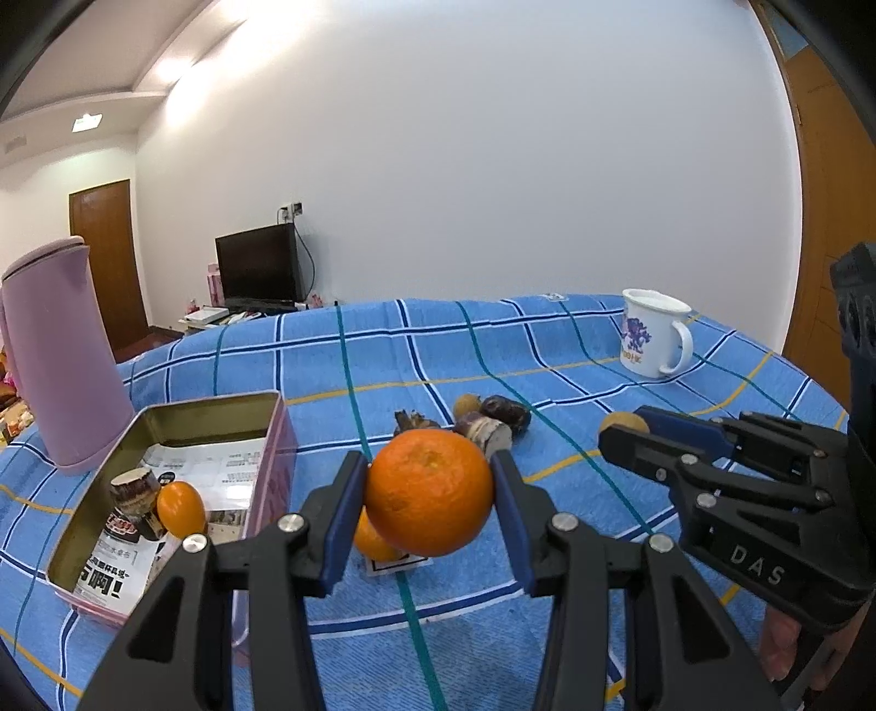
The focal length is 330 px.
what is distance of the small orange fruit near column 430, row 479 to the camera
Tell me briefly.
From the lens, the small orange fruit near column 430, row 479 is about 0.099 m away.

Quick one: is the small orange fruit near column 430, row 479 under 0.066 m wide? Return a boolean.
true

